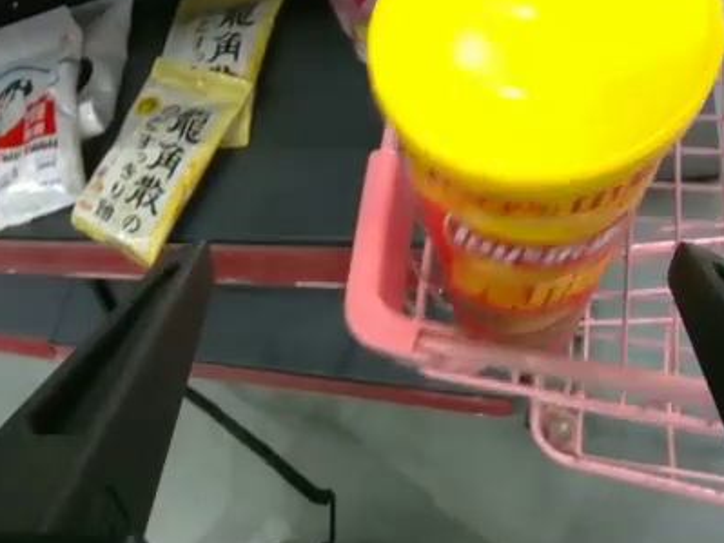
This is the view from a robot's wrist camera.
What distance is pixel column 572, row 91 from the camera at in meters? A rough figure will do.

0.10 m.

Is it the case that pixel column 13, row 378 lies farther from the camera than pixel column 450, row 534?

yes

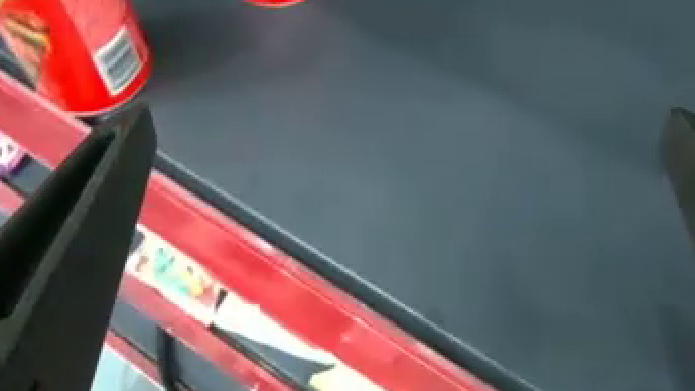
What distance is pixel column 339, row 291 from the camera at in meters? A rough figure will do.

0.31 m.

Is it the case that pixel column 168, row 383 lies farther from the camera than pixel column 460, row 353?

yes

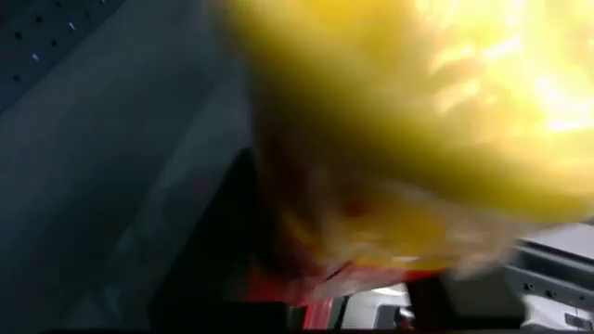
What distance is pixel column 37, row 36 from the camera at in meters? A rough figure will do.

0.27 m.

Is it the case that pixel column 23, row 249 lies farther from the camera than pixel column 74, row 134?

no

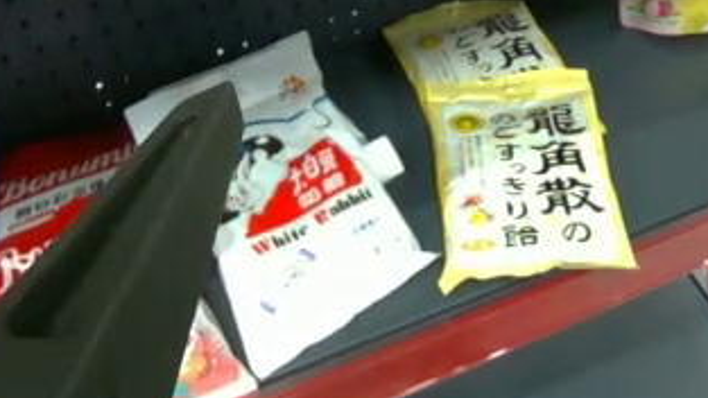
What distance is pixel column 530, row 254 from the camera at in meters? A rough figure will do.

0.48 m.

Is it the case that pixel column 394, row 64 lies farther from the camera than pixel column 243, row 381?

yes

